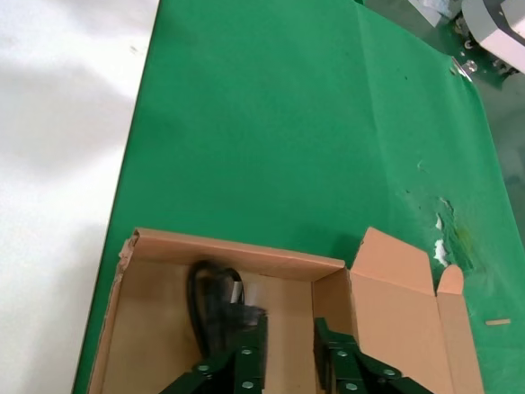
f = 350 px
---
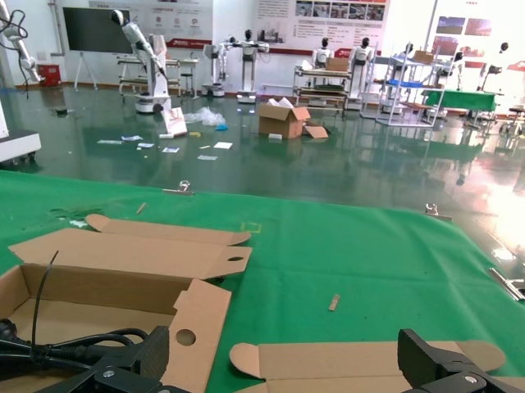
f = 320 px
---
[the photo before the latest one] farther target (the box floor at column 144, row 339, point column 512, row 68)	point column 512, row 68
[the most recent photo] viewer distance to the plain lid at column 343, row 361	14.2 inches
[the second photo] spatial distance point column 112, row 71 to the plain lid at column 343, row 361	259.9 inches
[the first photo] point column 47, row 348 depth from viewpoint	8.9 inches
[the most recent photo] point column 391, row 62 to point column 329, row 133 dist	64.0 inches
